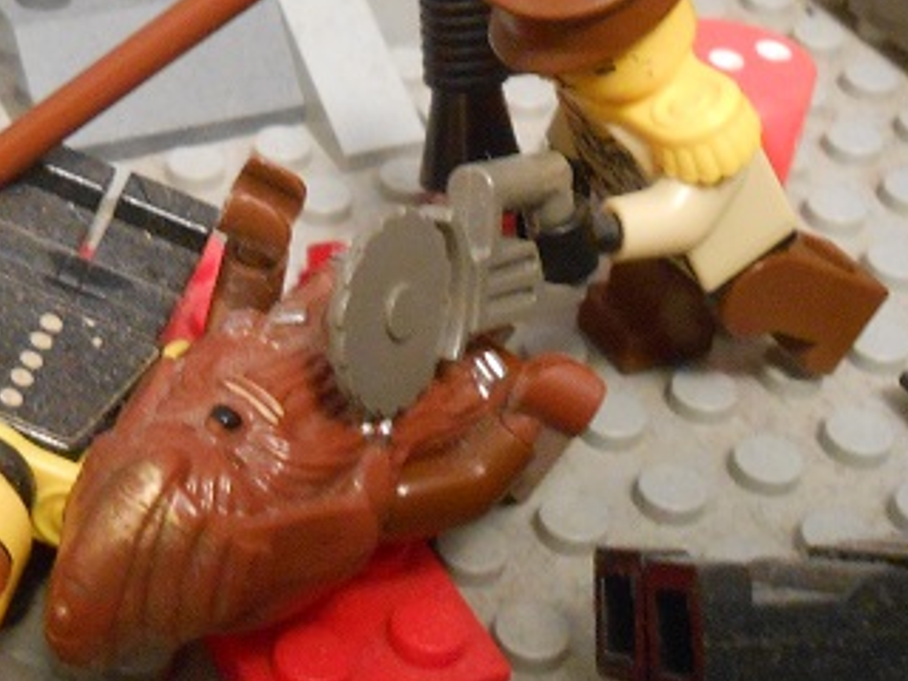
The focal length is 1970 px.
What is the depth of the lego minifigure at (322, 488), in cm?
12.8
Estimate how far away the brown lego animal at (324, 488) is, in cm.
12.8
